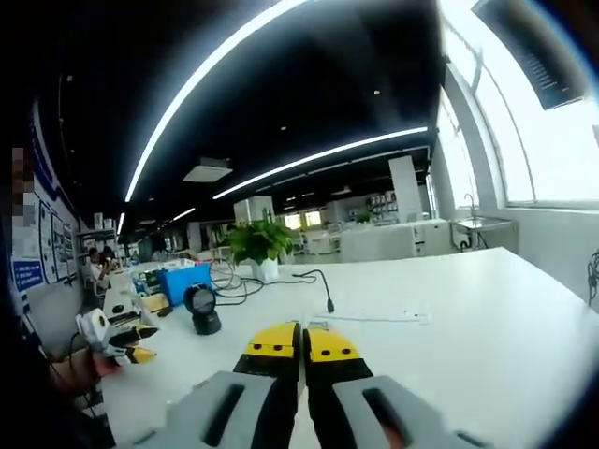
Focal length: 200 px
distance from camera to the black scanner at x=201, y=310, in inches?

17.1 in.

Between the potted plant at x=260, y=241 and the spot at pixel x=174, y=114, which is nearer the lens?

The potted plant at x=260, y=241.

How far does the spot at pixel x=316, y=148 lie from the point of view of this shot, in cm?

393.5 cm.

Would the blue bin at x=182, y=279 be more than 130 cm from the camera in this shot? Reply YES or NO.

NO.

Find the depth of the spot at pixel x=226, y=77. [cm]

162.1 cm.

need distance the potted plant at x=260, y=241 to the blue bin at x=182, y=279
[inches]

15.8 in.

